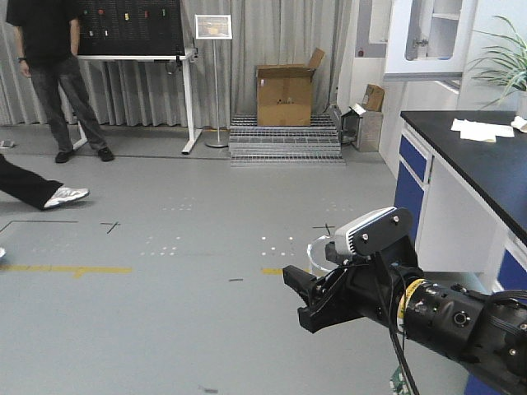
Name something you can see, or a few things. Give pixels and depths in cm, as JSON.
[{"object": "green potted plant", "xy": [504, 65], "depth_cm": 187.3}, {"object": "lab bench with blue drawers", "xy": [461, 192], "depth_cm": 179.7}, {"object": "white paper towels", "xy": [471, 130], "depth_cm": 176.3}]
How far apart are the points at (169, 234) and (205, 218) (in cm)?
31.3
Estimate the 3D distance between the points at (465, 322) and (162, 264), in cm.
203.4
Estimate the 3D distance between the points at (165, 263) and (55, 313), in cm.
58.3
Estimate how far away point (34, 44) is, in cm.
297.1
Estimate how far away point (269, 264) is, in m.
2.13
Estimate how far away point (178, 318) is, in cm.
185.0
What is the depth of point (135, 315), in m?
1.80
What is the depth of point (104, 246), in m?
2.35
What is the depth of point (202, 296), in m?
1.97
